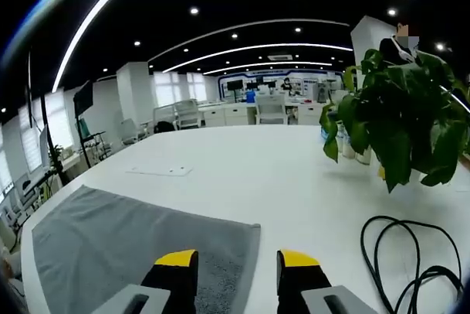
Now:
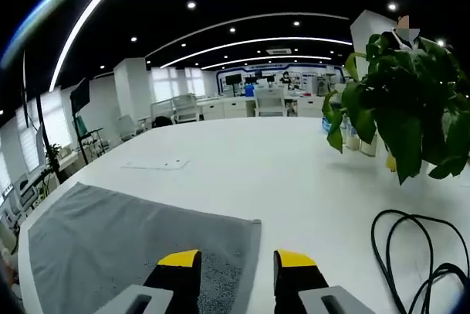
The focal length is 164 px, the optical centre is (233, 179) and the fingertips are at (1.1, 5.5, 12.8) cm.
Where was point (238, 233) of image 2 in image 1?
[239, 236]
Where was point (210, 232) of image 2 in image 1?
[214, 235]
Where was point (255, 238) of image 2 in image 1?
[255, 241]
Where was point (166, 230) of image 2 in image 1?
[174, 234]
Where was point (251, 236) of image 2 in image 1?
[251, 239]
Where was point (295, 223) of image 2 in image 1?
[292, 227]
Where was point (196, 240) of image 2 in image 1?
[201, 242]
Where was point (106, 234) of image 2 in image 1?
[115, 237]
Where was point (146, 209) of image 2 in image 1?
[154, 213]
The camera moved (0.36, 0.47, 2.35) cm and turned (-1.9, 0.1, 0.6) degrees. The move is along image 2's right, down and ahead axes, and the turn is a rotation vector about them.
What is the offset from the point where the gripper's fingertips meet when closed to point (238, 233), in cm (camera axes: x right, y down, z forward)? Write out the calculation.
Same point in image 1: (239, 236)
Lens distortion: small
With the camera's turn undone = (239, 236) rotated by (1.9, -0.1, -0.6) degrees = (239, 230)
Disparity in y = 230 - 233 = -3 px, too small to triangulate
Depth: about 19.7 cm
Right of the camera: about 0.6 cm
Down from the camera: about 6.8 cm
Offset = (right, down, depth) - fingertips = (0.6, 6.8, 19.7) - (1.1, 5.5, 12.8) = (-0.5, 1.3, 6.9) cm
Between the fingers? no
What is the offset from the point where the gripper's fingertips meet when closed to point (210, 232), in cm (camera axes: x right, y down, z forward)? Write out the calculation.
Same point in image 1: (214, 235)
Lens distortion: small
With the camera's turn undone = (214, 235) rotated by (1.9, -0.1, -0.6) degrees = (214, 229)
Disparity in x = 214 - 210 = 4 px, too small to triangulate
Depth: about 20.3 cm
Right of the camera: about -3.0 cm
Down from the camera: about 6.9 cm
Offset = (right, down, depth) - fingertips = (-3.0, 6.9, 20.3) - (1.1, 5.5, 12.8) = (-4.1, 1.4, 7.5) cm
Between the fingers? no
